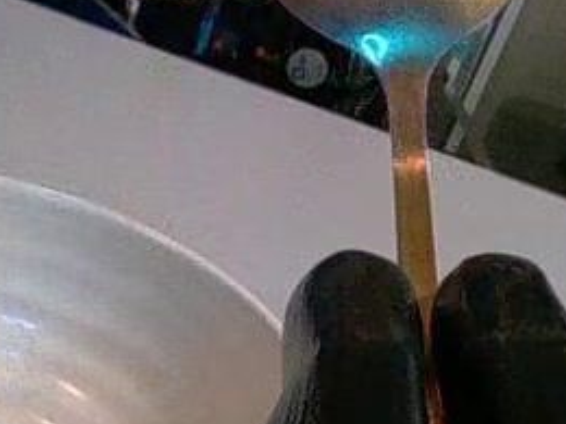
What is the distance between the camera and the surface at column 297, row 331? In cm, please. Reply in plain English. The distance between the lens and the surface at column 297, row 331 is 8.8cm.
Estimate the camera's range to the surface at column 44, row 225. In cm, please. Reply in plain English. The surface at column 44, row 225 appears at a camera distance of 23.2cm.
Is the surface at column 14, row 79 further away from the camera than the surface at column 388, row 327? yes
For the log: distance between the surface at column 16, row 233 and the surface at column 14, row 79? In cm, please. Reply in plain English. distance from the surface at column 16, row 233 to the surface at column 14, row 79 is roughly 30.2cm
